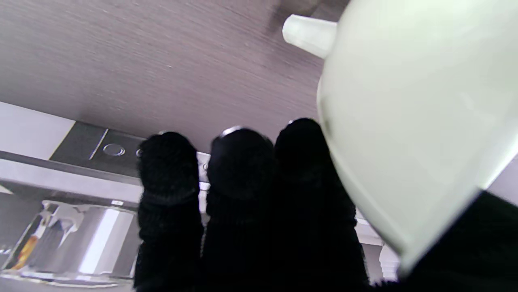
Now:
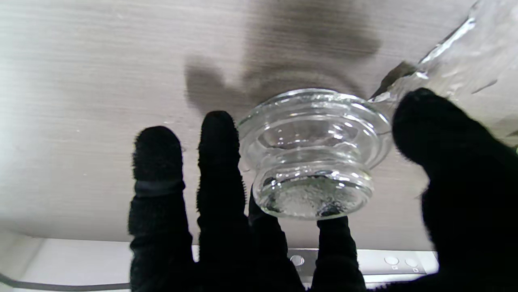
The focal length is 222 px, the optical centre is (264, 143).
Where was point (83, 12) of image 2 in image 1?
out of view
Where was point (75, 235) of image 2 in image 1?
out of view
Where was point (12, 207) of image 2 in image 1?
out of view
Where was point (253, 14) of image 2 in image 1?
out of view
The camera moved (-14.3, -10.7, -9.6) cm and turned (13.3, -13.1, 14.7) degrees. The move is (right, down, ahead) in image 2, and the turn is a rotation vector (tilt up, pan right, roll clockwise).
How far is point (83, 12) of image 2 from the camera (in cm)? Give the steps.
In image 1: out of view, so can't triangulate
Depth ≈ 8.6 cm
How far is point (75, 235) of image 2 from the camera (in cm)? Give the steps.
In image 1: out of view, so can't triangulate
Depth ≈ 38.9 cm
